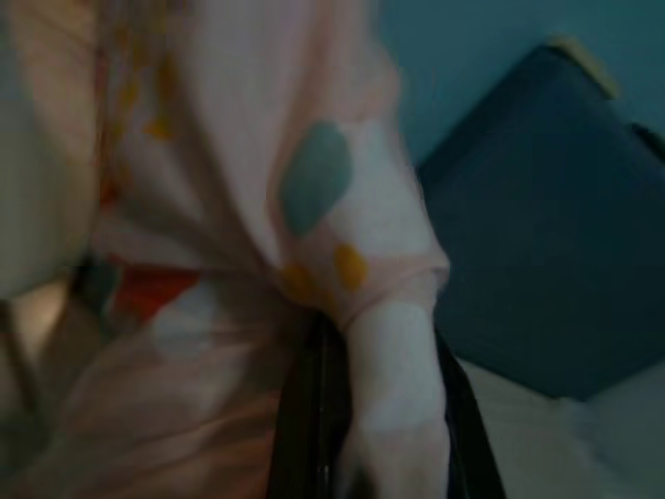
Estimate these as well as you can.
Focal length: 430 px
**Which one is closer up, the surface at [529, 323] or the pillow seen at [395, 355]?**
I'd say the pillow seen at [395, 355].

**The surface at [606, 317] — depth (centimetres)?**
Roughly 81.2 centimetres from the viewpoint.

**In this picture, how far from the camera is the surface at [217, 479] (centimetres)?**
That's 9.2 centimetres.

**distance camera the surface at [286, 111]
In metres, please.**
0.094 metres or so.

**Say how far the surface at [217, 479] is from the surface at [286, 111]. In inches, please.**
Straight line: 3.2 inches.

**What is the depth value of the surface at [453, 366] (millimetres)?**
74 millimetres.

